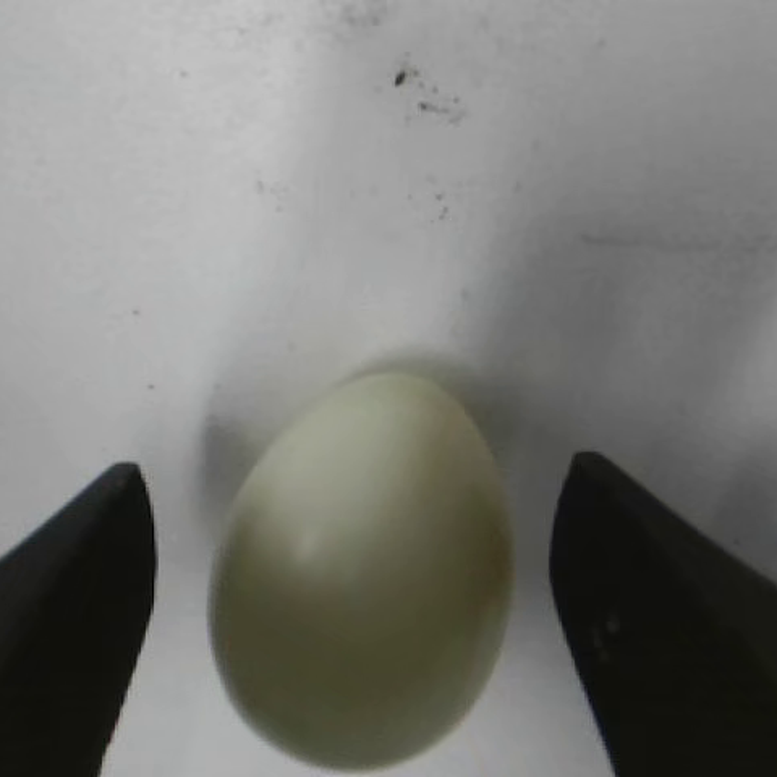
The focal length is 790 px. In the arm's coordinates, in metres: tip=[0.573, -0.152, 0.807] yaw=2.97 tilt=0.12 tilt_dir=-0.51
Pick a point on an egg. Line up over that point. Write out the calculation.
Egg: at (361, 565)
Going straight down, the gripper lands at: (356, 525)
Gap right in the image ≈ 0.002 m
Gap up in the image ≈ 0.004 m
Image right, in the arm's axes = (cos(yaw), sin(yaw)) = (cos(2.97), sin(2.97)) = (-0.985, 0.171)
Image up, in the arm's axes = (-sin(yaw), cos(yaw)) = (-0.171, -0.985)
Move = gap right × image right + gap up × image up = 0.002 × (-0.985, 0.171) + 0.004 × (-0.171, -0.985) = (-0.003, -0.004) m
Target = tip + move = (0.573, -0.152) + (-0.003, -0.004) = (0.570, -0.156) m
Length of the move = √((-0.003)² + (-0.004)²) = 0.005 m
Lined up to begin with (within 0.02 m)? 0.005 < 0.02, so yes
